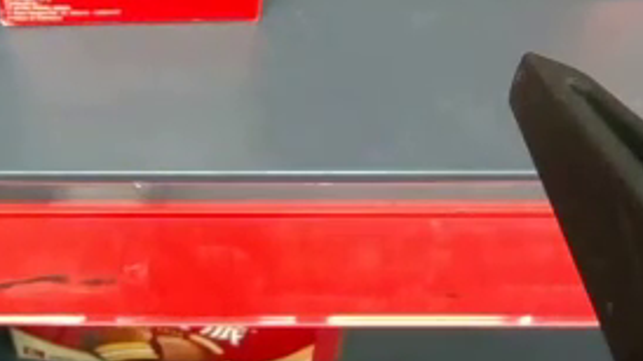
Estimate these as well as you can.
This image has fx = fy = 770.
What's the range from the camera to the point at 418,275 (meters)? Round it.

0.25

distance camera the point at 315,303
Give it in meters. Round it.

0.26

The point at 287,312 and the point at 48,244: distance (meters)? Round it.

0.08

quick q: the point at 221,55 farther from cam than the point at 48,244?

yes

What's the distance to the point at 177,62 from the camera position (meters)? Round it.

0.27

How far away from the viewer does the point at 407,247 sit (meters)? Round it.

0.25

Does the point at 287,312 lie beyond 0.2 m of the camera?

yes

